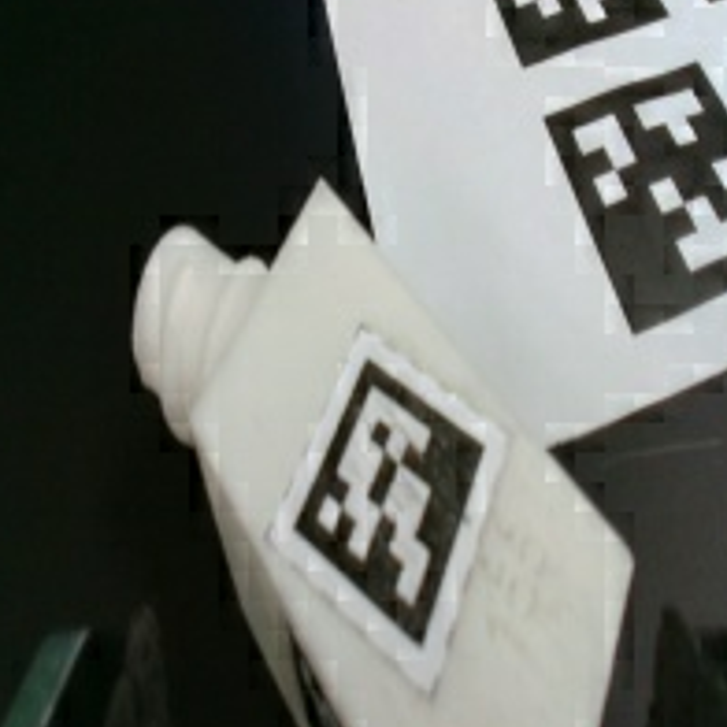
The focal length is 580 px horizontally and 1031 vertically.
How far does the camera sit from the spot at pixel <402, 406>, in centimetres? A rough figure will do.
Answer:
Maybe 9 cm.
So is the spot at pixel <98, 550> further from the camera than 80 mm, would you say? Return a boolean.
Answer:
True
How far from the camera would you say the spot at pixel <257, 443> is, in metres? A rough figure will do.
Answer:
Roughly 0.09 m.
